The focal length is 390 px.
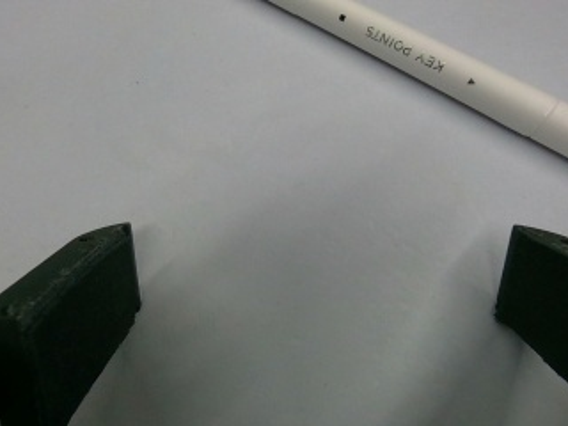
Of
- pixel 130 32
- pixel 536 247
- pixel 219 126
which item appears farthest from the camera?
pixel 130 32

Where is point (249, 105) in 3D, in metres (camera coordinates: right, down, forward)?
(-0.011, -0.036, 0.128)

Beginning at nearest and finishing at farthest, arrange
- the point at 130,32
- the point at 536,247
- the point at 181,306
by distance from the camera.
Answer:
the point at 536,247
the point at 181,306
the point at 130,32

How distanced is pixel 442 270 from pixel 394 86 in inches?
2.60

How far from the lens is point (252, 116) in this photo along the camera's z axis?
0.412 feet

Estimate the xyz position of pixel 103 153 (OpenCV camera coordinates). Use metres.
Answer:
(-0.056, -0.019, 0.119)

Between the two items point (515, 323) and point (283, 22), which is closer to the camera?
point (515, 323)

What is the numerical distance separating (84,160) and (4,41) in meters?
0.069

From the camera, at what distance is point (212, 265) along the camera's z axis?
0.338 feet

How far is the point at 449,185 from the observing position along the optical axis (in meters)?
0.114

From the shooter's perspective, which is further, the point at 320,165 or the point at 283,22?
the point at 283,22

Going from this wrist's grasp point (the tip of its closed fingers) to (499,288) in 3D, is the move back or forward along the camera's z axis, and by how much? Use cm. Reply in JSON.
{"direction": "back", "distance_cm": 1.8}

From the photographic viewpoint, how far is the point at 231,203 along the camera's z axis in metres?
0.111

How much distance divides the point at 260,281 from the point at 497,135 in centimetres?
8.8

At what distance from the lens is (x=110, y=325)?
0.244 ft

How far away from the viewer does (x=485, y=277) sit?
0.332 feet

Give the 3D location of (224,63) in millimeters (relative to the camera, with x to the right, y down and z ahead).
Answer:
(-21, -53, 136)

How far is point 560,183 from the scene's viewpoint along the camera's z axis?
0.374 feet

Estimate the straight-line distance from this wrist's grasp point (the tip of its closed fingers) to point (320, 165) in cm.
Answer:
2.1

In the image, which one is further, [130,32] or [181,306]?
[130,32]

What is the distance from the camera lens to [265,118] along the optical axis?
12.5cm

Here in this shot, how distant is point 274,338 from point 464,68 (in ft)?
0.323

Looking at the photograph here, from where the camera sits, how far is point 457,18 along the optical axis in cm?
14.7

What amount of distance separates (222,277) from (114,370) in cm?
3.3

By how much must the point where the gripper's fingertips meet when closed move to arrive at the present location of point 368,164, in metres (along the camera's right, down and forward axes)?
(0.015, -0.021, 0.005)

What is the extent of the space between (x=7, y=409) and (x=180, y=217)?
0.062m

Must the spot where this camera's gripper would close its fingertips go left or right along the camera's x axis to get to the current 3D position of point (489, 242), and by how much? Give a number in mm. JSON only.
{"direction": "right", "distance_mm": 46}
